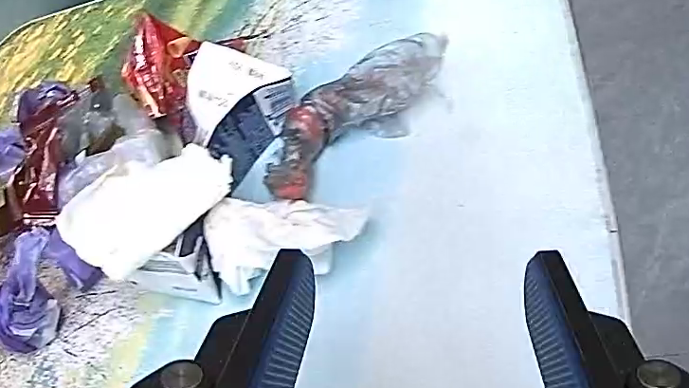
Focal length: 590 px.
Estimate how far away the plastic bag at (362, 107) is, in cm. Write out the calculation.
True size ≈ 10.2 cm
Edges: (267, 170), (442, 55)
Size in the image = √((442 - 267)² + (170 - 55)²) = 209 px
Distance = focal length × true size / size in the image = 590 × 10.2 / 209 = 28.8 cm
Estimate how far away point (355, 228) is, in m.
0.24
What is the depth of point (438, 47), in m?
0.29
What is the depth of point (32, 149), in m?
0.27
